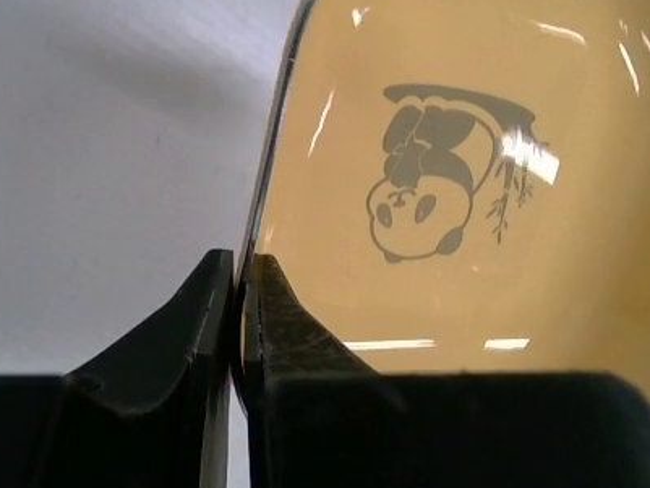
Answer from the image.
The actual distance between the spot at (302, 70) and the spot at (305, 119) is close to 1.2 centimeters.
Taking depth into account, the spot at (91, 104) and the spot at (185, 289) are 16.2 centimeters apart.
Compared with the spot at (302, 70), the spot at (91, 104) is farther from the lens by 9.8 centimeters.
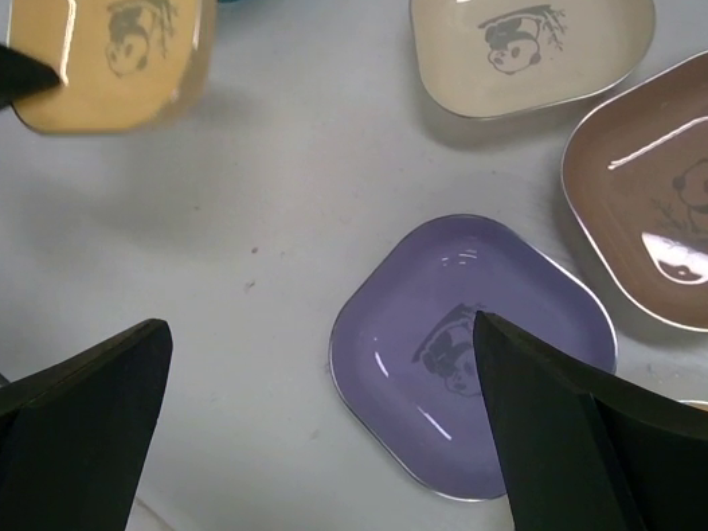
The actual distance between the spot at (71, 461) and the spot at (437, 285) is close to 27.5 centimeters.
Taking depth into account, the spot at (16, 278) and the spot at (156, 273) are 16.5 centimeters apart.
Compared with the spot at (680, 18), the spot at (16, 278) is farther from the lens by 14.7 centimeters.
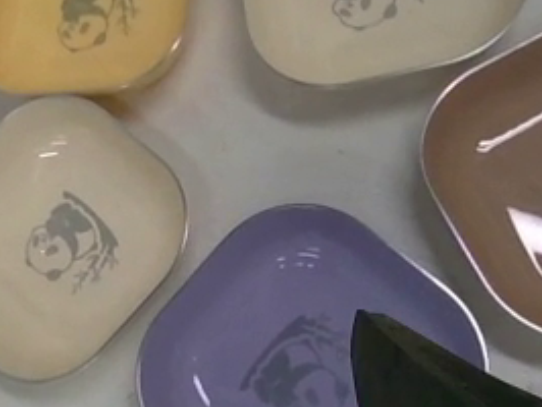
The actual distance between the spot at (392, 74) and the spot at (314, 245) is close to 9.5 centimeters.
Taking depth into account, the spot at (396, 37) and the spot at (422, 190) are 8.9 centimeters apart.
